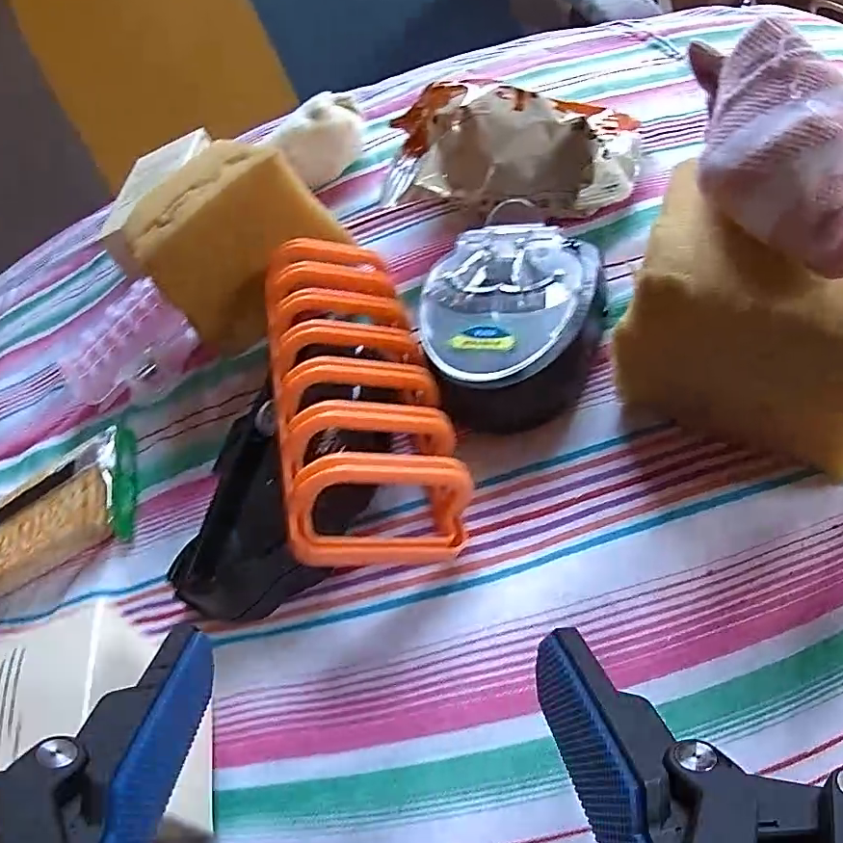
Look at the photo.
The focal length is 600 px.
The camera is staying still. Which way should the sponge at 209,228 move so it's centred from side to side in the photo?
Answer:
Right
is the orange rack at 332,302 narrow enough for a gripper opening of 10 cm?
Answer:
Yep
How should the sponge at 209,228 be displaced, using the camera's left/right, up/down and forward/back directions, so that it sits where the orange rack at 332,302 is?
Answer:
Right 4.8 cm, then down 3.7 cm, then back 1.8 cm
